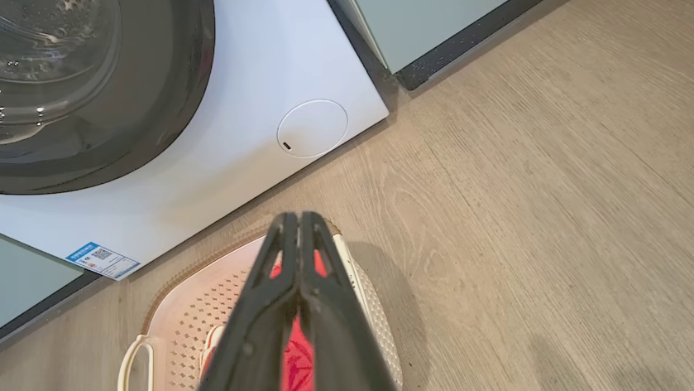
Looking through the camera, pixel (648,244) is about 0.456 m away.
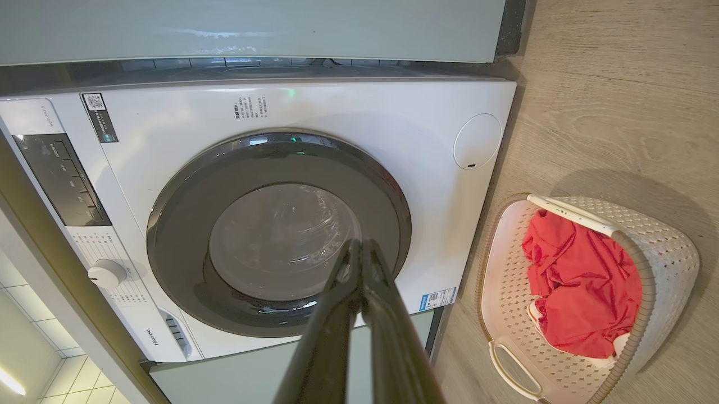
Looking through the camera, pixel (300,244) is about 0.595 m away.
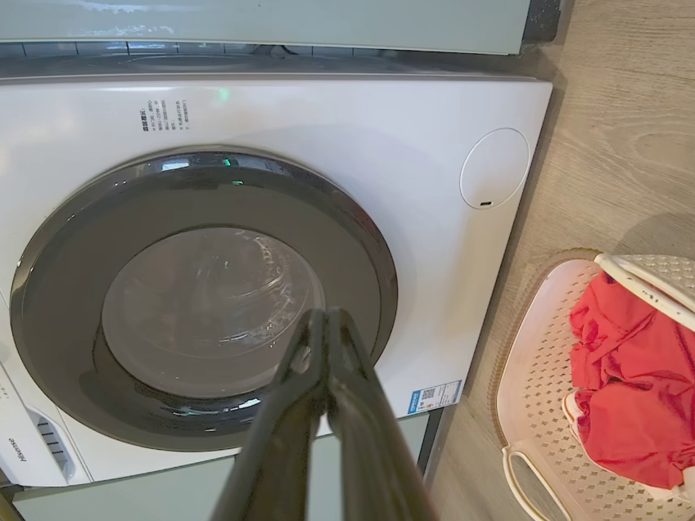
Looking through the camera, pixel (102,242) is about 0.418 m away.
